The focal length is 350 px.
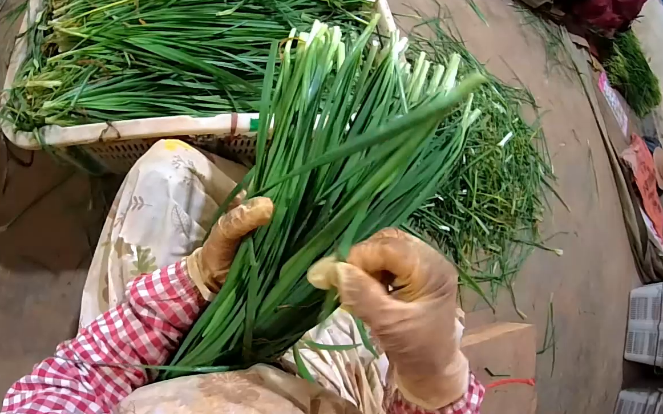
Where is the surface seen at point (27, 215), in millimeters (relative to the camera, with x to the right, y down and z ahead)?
(-722, 9, 608)

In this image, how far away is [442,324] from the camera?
205mm

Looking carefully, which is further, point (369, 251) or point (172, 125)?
point (172, 125)

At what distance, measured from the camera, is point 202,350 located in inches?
10.16

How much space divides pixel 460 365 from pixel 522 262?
1008 millimetres

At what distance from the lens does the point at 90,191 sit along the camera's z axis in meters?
0.678

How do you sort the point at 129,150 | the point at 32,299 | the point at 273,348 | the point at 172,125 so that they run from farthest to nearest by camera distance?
the point at 32,299, the point at 129,150, the point at 172,125, the point at 273,348

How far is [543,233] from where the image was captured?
44.52 inches

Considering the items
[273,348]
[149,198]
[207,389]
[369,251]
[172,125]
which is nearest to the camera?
[369,251]

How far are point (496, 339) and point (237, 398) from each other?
2.053 ft

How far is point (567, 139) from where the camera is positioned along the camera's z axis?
1.311 meters

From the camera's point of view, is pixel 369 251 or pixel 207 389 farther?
pixel 207 389

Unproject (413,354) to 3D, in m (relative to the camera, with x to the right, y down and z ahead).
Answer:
(0.054, 0.091, 0.203)

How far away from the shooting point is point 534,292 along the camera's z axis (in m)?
1.075

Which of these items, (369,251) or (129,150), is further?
(129,150)

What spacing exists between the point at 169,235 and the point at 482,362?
645 millimetres

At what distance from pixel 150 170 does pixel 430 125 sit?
1.012ft

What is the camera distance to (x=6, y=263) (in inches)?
22.38

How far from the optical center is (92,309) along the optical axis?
36.8 centimetres

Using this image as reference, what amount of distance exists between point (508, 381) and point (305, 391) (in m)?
0.611

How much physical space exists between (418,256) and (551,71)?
1.733m

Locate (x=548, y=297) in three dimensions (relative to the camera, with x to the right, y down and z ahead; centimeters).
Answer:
(82.9, 31.2, 109.9)

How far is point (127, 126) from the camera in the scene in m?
0.410
